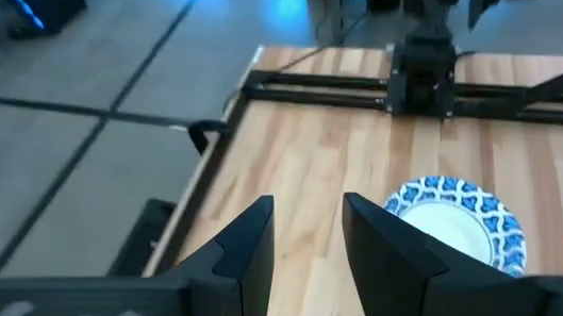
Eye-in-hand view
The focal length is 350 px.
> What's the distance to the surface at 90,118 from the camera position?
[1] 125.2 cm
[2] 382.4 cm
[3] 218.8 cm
[3] 218.8 cm
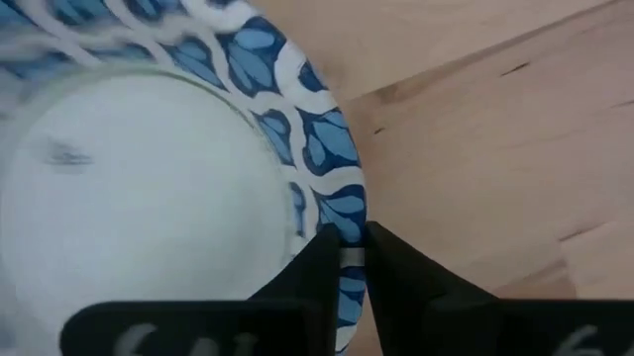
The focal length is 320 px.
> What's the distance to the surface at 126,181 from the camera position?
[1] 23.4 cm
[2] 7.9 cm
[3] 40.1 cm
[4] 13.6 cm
[4] 13.6 cm
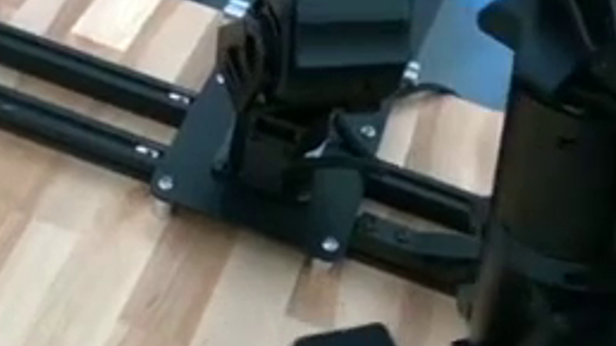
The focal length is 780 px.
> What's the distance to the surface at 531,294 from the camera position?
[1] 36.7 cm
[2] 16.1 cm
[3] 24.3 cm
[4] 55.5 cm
[3] 24.3 cm
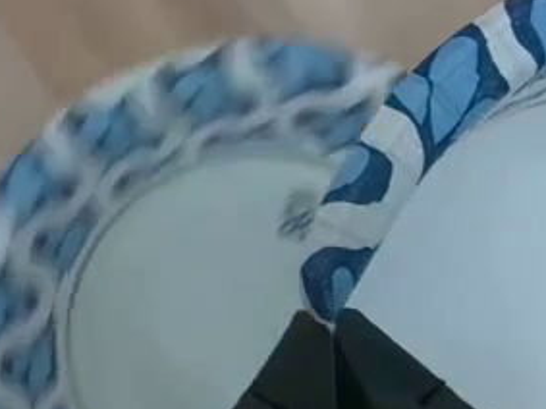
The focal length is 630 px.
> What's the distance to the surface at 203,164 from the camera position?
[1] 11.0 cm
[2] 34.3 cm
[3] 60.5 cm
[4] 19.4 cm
[4] 19.4 cm
